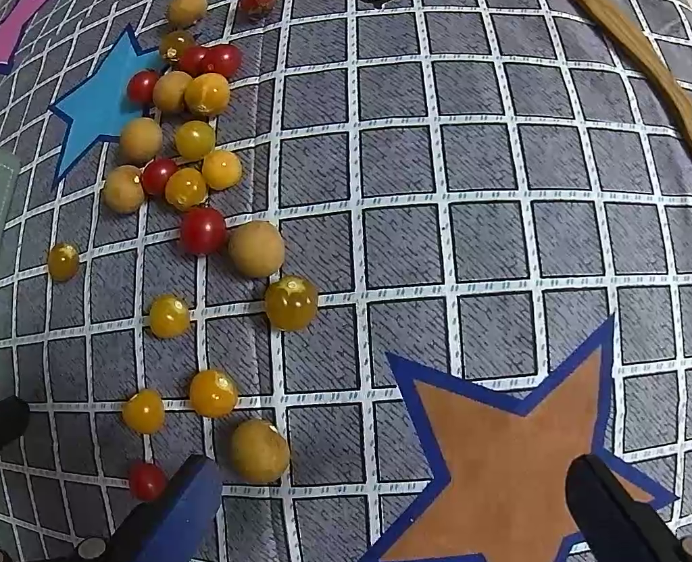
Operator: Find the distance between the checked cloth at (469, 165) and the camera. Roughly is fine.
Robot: about 10 inches
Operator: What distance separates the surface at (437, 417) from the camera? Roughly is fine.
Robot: about 9 inches
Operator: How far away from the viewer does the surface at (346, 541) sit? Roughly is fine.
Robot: about 9 inches
